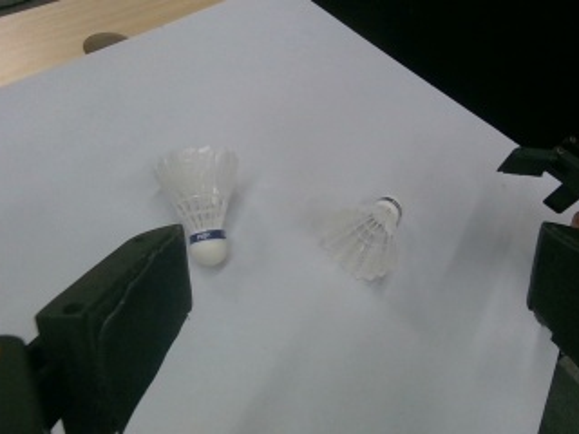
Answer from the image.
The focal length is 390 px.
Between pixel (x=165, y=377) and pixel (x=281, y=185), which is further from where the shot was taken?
pixel (x=281, y=185)

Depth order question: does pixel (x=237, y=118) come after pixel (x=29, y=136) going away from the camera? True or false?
True.

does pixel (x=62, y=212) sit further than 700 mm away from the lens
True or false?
False.

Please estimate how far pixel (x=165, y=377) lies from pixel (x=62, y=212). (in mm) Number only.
140

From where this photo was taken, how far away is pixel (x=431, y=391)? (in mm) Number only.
282

